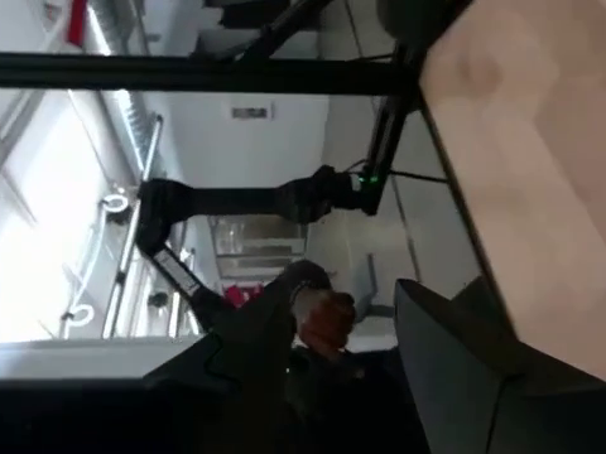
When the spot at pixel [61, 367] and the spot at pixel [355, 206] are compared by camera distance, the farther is the spot at pixel [61, 367].
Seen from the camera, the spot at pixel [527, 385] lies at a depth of 2.2 in.
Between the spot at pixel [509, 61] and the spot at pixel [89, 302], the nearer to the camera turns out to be the spot at pixel [509, 61].
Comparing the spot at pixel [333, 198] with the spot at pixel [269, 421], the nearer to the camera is the spot at pixel [269, 421].
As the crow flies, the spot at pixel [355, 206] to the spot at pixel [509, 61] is 15.3 in.
